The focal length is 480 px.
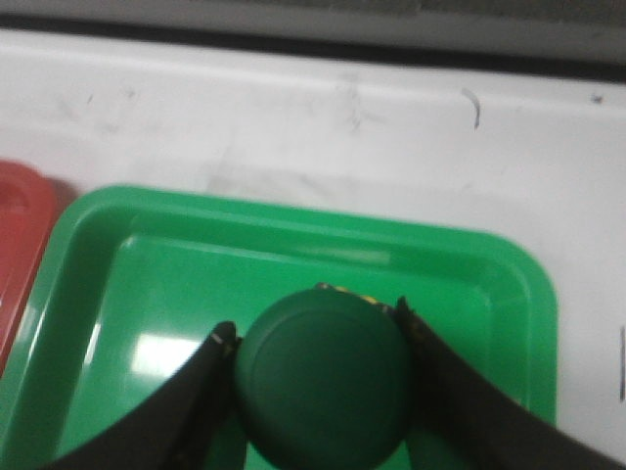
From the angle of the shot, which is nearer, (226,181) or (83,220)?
(83,220)

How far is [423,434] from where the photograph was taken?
92 mm

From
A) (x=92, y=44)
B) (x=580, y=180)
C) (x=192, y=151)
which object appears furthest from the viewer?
(x=92, y=44)

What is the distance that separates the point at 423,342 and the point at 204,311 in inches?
7.59

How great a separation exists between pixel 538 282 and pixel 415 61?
0.160 metres

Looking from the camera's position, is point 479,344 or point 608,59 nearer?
point 479,344

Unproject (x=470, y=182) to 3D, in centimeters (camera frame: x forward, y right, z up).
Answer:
(27.7, 9.2, 2.4)

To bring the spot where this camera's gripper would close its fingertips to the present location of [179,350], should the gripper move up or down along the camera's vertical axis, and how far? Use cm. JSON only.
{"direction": "down", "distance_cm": 3.7}

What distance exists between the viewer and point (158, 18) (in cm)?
31.5

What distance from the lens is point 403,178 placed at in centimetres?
28.3

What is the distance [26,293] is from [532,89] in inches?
12.12

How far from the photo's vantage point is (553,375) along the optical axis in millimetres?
219

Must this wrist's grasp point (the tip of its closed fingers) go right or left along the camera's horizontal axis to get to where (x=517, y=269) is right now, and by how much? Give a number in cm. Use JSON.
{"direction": "right", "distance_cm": 9.6}

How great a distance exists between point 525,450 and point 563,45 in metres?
0.274

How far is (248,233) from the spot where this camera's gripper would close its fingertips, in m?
0.150

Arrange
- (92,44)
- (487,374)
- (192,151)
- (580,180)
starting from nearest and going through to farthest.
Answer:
(487,374) < (580,180) < (192,151) < (92,44)

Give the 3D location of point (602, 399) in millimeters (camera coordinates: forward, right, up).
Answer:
(240, 144, -87)

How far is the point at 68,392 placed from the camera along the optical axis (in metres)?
0.260

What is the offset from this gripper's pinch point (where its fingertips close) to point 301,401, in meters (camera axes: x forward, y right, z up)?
(-0.022, -0.005, -0.003)

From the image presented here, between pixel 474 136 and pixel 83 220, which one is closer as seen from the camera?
pixel 83 220

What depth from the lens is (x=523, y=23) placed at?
0.253 metres

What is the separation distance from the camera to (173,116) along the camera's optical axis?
313 mm

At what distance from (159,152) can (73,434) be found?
0.166 meters

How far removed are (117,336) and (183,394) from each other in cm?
21.1

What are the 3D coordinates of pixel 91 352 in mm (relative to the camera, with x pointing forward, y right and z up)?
(268, -121, -71)

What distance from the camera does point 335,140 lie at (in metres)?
0.296

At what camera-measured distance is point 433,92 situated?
300 mm
